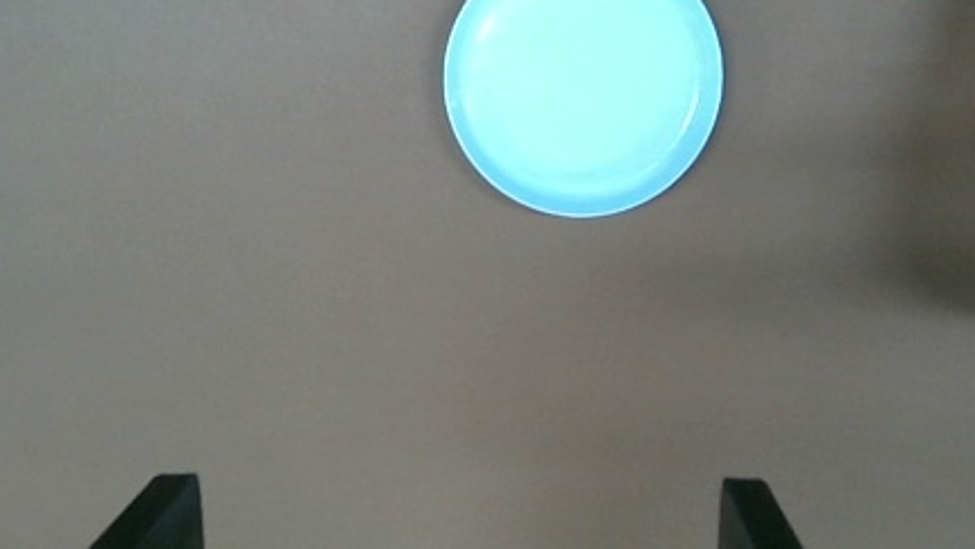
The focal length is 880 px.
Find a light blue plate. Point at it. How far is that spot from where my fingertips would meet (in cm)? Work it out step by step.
Where the fingertips would meet: pixel (459, 528), depth ≈ 16.4 cm
Light blue plate: pixel (586, 66), depth ≈ 59.4 cm
Forward = object depth - fingertip depth = 59.4 - 16.4 = 43.0 cm
Right of the fingertips ≈ 5.8 cm
Down from the fingertips ≈ -14.9 cm
Total distance = √(forward² + right² + down²) = √(43.0² + 5.8² + (-14.9)²) = 45.9 cm
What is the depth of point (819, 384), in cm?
63.4
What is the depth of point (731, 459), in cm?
64.5
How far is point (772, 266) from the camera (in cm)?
62.1
